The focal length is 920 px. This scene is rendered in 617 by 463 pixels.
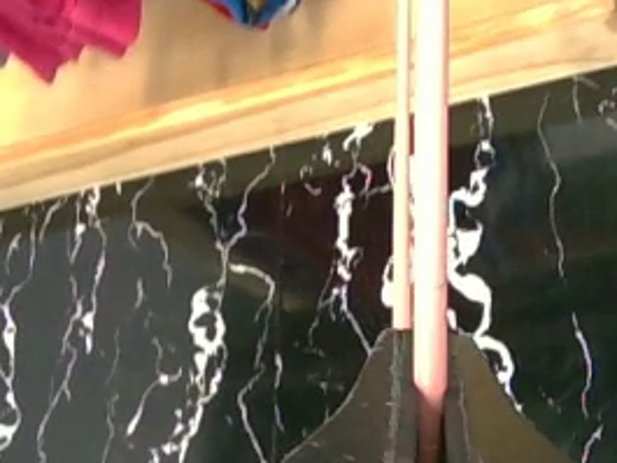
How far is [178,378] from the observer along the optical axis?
57.3cm

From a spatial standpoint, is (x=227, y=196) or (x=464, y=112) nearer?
(x=464, y=112)

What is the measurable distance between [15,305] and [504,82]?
14.53 inches

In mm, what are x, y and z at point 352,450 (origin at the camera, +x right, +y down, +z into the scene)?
(5, 23, 96)

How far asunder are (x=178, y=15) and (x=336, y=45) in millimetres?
143

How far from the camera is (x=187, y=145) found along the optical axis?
2.000 feet

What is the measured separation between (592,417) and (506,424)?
36.6cm

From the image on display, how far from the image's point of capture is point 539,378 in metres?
0.461

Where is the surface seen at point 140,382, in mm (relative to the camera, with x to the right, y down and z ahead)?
(-102, 94, 585)

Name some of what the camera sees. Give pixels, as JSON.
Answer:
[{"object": "wire", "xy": [424, 19]}]

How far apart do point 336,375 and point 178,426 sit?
107 millimetres

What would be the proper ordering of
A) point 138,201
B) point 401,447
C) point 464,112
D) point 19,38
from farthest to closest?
point 138,201, point 464,112, point 19,38, point 401,447

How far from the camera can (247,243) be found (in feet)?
1.917

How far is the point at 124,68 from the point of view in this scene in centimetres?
68.8

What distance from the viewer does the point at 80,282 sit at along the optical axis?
2.101 feet

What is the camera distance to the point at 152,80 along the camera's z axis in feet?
2.196

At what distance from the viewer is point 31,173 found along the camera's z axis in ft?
2.152

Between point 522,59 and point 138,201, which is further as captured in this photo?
point 138,201
